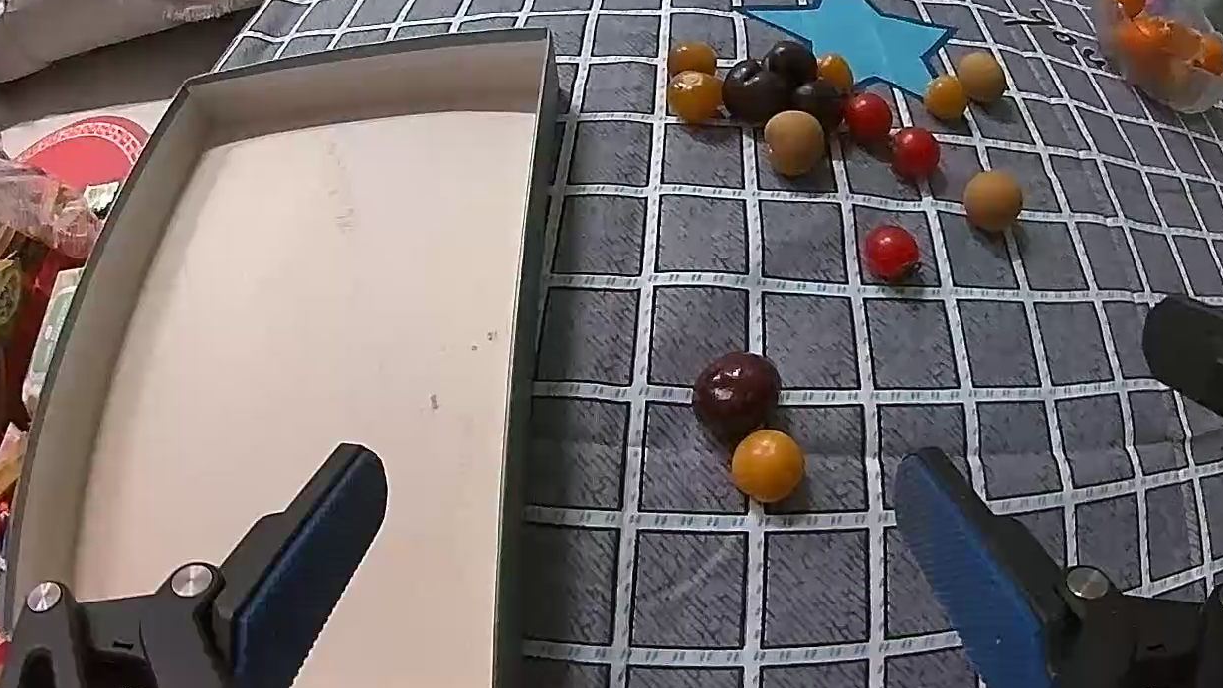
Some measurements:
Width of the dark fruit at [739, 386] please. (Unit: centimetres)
2.8 cm.

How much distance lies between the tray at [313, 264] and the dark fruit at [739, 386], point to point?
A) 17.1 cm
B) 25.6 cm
A

